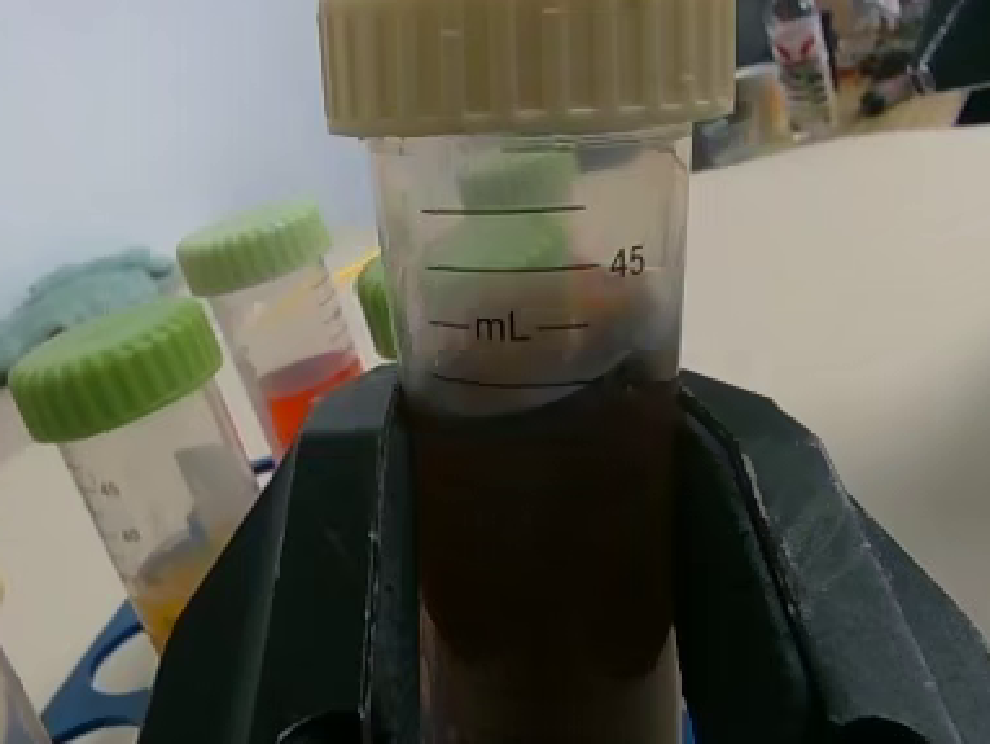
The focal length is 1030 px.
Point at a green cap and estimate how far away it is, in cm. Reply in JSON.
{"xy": [117, 366], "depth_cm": 16.1}
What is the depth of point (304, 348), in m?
0.238
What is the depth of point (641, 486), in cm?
8.3
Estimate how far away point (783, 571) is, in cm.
6.5
